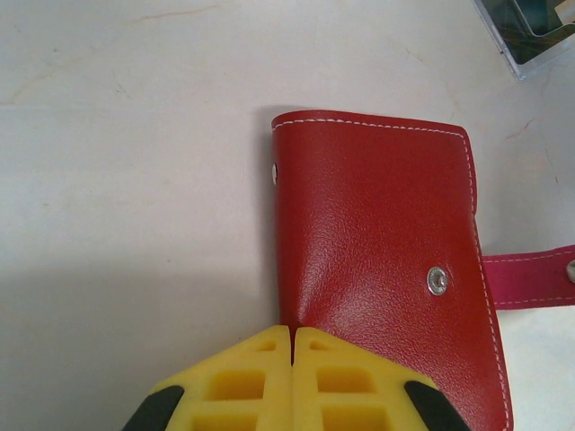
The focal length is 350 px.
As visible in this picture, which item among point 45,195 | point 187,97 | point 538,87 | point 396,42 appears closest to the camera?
point 45,195

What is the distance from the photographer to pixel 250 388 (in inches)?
2.83

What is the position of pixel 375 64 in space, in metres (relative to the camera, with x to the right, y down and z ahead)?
(0.034, -0.059, 0.139)

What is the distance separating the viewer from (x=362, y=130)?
0.346 feet

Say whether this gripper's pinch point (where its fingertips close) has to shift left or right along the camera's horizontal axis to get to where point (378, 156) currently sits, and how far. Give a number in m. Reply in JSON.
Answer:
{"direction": "right", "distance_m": 0.026}

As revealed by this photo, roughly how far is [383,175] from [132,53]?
78 mm

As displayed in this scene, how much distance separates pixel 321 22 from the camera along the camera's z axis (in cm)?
12.9

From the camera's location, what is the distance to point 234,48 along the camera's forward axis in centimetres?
10.9

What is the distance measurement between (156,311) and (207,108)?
0.185 ft

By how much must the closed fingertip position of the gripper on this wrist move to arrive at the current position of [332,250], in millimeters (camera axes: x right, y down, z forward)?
(11, -25, 3)

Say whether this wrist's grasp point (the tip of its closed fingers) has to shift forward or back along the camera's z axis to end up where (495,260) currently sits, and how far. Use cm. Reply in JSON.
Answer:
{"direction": "forward", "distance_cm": 3.5}

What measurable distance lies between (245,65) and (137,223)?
2.31 inches

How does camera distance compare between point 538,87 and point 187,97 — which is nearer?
point 187,97

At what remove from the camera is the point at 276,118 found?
0.337 feet

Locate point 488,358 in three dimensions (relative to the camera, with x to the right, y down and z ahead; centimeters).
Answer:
(6.3, 4.5, 11.0)

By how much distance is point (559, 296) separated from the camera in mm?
120

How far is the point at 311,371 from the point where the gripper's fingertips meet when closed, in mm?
27

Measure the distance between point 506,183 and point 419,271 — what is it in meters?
0.094

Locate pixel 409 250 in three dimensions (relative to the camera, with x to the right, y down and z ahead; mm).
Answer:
(36, 11, 105)

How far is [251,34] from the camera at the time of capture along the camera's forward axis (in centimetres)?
11.3

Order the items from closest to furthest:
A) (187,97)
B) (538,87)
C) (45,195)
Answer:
(45,195) → (187,97) → (538,87)

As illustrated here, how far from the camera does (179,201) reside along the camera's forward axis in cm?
9.2

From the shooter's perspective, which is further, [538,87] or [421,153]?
[538,87]

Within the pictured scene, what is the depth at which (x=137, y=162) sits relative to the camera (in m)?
0.089

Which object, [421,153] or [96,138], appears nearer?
[96,138]

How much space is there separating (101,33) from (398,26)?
0.387 feet

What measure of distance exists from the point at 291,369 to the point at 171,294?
0.036m
